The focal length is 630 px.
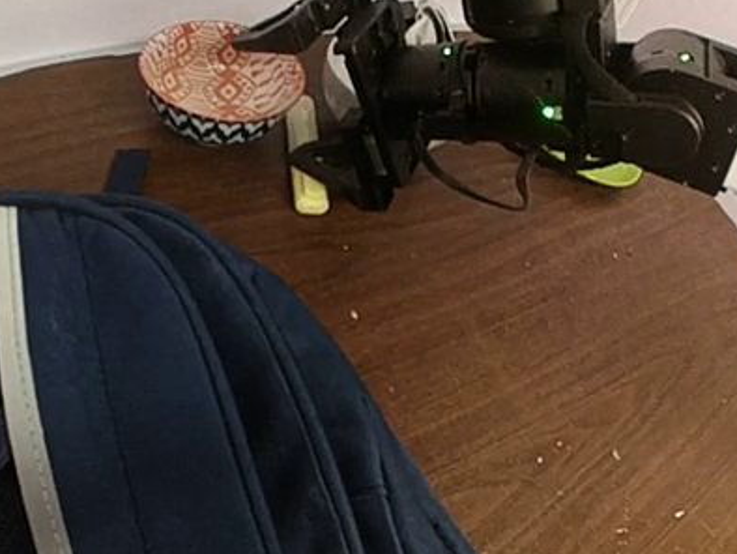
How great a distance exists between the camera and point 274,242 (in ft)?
1.356

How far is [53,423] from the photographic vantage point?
0.482 ft

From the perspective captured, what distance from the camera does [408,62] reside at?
0.334 metres

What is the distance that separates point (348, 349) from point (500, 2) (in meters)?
0.218

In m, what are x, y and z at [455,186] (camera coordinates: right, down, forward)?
(0.068, -0.072, 0.492)

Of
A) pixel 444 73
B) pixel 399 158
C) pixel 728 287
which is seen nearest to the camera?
pixel 444 73

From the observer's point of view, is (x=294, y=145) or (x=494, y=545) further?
(x=294, y=145)

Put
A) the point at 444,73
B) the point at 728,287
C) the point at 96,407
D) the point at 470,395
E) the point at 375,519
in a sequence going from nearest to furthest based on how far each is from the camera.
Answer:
the point at 96,407 < the point at 375,519 < the point at 444,73 < the point at 470,395 < the point at 728,287

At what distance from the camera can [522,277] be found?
1.552 ft

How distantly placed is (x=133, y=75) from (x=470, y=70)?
0.288m

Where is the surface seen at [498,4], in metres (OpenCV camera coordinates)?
(0.060, -0.128, 0.272)

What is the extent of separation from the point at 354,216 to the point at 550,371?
0.178 meters

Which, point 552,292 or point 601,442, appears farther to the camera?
point 552,292

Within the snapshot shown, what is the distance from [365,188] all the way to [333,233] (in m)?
0.065

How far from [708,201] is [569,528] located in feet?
1.559

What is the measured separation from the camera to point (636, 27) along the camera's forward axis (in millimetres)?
767

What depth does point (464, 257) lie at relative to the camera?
46.5 centimetres

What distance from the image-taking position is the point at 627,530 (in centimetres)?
37.1

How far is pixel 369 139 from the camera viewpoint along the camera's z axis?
13.90 inches

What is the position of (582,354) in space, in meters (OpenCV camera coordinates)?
(0.160, 0.057, 0.448)

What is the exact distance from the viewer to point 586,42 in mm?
271

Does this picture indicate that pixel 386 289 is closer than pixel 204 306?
No

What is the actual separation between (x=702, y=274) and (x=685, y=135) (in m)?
0.374
